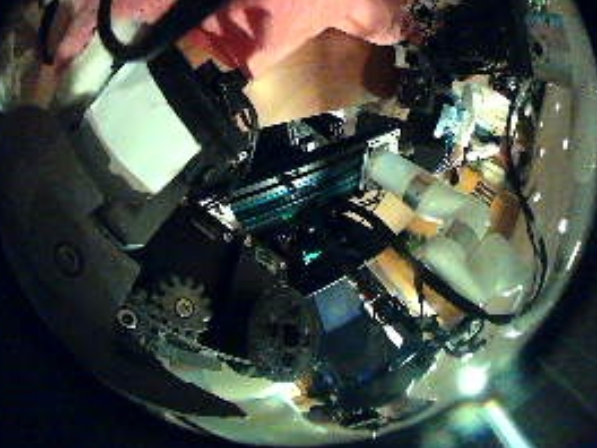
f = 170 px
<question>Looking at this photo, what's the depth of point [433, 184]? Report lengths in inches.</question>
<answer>~12.3in</answer>
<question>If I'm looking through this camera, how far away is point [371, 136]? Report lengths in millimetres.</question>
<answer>~354mm</answer>
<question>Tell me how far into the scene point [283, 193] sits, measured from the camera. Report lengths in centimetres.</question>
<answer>~36.6cm</answer>
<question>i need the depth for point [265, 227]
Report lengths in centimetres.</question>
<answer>~42.6cm</answer>
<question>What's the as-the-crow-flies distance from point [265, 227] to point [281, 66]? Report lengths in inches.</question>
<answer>~13.7in</answer>
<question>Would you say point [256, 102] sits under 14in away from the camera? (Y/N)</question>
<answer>Y</answer>
